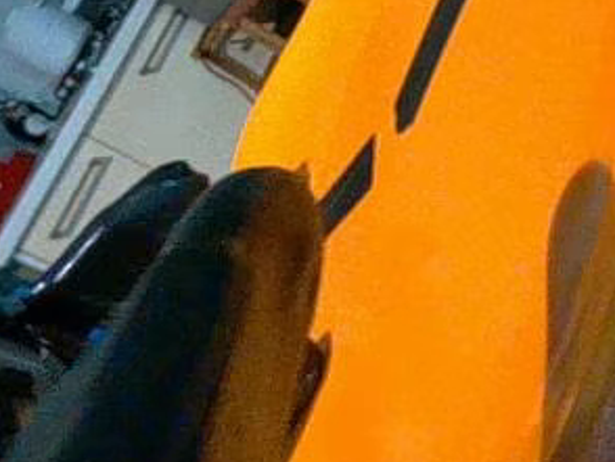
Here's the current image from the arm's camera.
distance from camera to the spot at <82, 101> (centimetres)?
About 138.1 cm
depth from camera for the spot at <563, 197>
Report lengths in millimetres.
About 119 mm
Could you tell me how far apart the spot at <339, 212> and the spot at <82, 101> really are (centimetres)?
About 122.8 cm
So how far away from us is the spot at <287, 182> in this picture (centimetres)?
About 10.0 cm
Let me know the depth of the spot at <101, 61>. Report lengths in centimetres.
About 141.3 cm
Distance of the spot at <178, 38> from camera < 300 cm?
Yes
